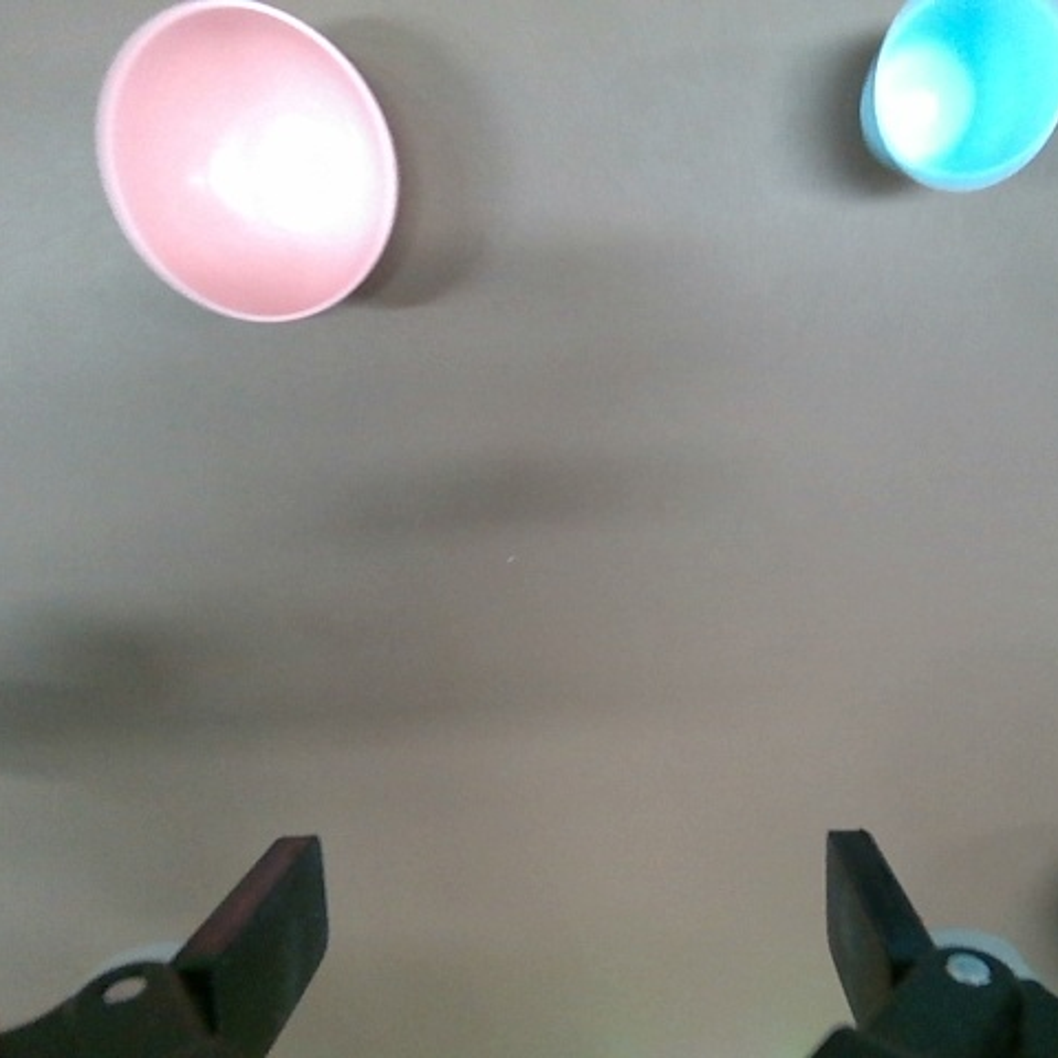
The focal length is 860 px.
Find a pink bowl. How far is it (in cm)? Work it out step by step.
Position in the image: (250, 159)
Endpoints: (145, 262), (348, 59)
Size in the image = √((348 − 145)² + (262 − 59)²) = 287 px
Physical size ≈ 13.7 cm
Depth = focal length × physical size ÷ size in the image = 860 × 13.7 ÷ 287 = 41.1 cm
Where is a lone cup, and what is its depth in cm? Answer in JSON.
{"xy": [970, 87], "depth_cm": 39.9}
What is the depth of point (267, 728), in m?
0.559
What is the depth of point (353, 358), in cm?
46.8
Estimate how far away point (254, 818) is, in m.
0.587
